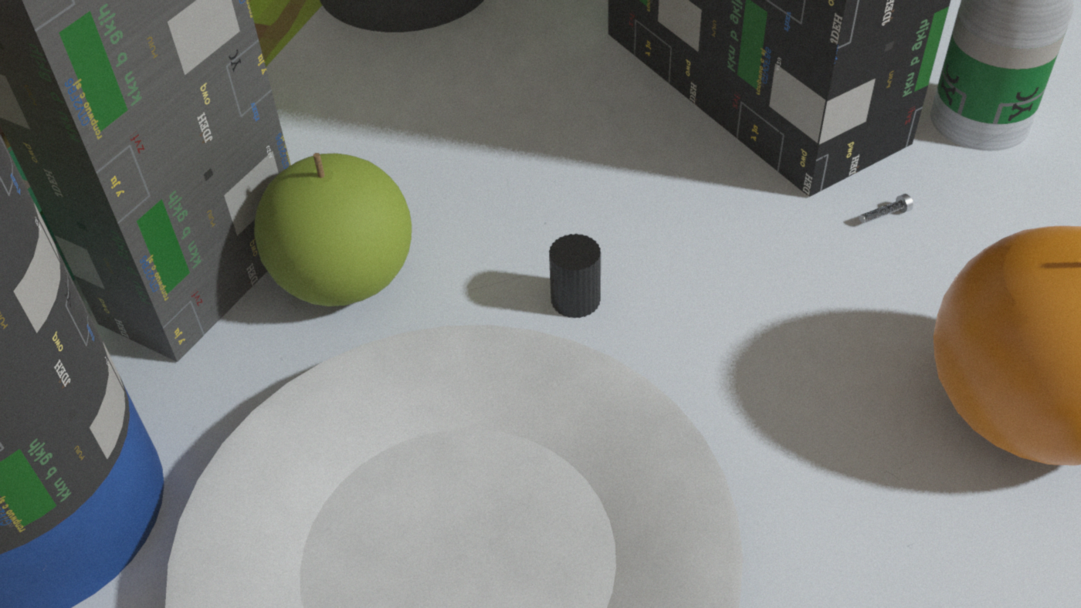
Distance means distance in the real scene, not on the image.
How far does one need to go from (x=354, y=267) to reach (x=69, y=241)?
103 millimetres

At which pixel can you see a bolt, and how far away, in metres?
(899, 205), 0.471 metres

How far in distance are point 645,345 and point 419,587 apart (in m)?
0.129

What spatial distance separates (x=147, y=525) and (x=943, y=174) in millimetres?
352

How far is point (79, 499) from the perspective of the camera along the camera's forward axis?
1.123ft

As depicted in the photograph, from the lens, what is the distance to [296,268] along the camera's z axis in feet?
1.367

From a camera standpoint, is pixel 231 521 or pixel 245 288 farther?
pixel 245 288

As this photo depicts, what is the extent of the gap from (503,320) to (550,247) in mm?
36

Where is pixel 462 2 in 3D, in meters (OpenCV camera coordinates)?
(-0.040, -0.154, 0.578)

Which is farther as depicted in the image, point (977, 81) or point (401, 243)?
point (977, 81)

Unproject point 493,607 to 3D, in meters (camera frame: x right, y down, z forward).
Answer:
(-0.015, 0.096, 0.355)

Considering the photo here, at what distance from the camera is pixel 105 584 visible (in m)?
0.370

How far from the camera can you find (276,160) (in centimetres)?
44.3

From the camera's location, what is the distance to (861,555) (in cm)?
36.8

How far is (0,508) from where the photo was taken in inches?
12.64

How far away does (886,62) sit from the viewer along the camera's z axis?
0.451 meters

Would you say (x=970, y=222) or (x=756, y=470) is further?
(x=970, y=222)

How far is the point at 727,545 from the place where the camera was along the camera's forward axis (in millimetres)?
354
